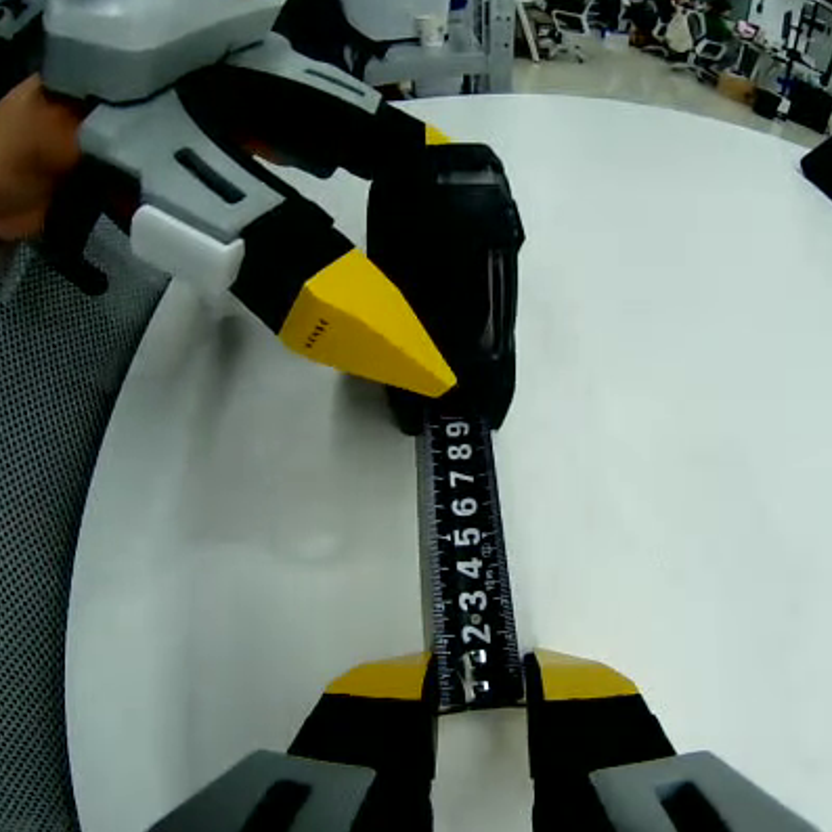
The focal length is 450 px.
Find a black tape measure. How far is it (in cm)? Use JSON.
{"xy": [472, 617], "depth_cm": 11.8}
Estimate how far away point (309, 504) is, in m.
0.152
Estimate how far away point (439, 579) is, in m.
0.124
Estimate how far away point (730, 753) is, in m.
0.102
